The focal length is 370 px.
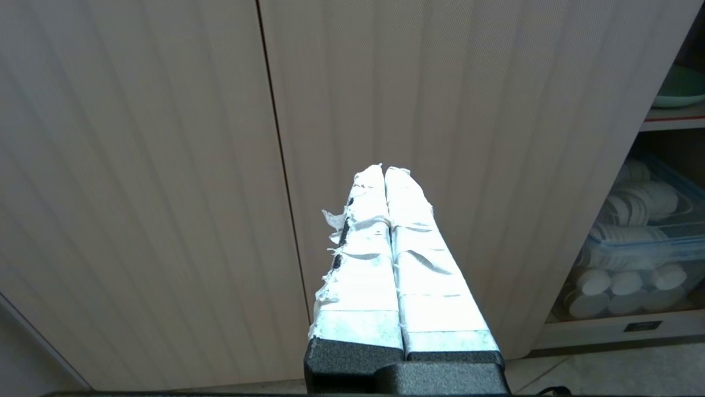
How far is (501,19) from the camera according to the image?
1.097ft

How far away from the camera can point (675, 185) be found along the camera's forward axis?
2.533 ft

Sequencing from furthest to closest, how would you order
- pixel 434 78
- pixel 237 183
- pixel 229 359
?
pixel 229 359 > pixel 237 183 > pixel 434 78

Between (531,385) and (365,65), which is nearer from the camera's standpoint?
(365,65)

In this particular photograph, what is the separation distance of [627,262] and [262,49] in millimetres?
703

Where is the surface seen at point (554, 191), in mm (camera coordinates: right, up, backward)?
(256, 9, -465)

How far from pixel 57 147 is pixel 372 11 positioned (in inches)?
13.49

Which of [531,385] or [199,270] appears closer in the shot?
[199,270]

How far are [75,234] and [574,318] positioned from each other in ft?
2.806

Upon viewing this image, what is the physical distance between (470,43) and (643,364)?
2.668 feet

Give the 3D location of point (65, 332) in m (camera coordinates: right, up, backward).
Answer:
(-0.454, -0.212, -0.574)

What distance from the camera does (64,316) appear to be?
0.550 metres

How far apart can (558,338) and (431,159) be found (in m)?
0.555

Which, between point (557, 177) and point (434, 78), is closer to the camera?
point (434, 78)

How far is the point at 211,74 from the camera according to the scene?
1.114 ft

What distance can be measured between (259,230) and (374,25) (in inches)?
10.72

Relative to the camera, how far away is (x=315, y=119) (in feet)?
1.234

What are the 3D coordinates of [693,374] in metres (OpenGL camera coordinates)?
(0.695, -0.359, -0.740)

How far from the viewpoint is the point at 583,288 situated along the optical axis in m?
0.703

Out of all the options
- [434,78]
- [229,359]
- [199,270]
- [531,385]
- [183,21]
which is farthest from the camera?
[531,385]

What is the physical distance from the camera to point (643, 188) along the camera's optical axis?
0.752 metres

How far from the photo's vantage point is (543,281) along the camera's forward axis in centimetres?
57.9

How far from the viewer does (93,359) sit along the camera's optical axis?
0.622 m
